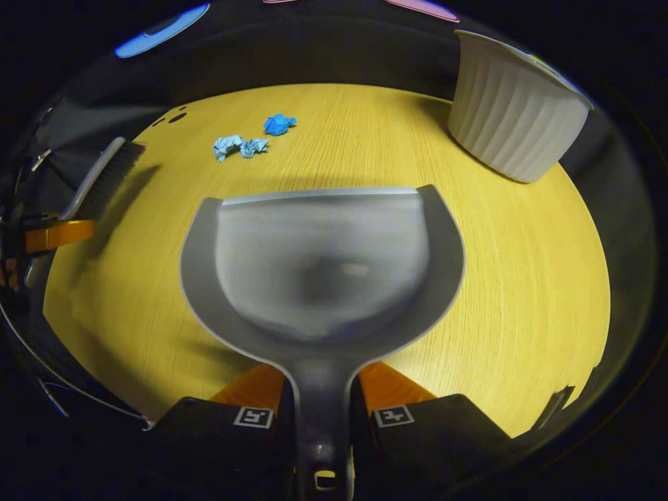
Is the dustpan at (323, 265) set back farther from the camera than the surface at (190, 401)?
yes

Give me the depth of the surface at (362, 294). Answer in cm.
Estimated at 15.7 cm.

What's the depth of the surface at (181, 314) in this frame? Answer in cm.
15.1 cm, roughly.

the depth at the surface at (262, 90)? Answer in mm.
That's 365 mm.

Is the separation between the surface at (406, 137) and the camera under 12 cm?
no

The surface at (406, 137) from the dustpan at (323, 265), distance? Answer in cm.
Close to 23.7 cm.

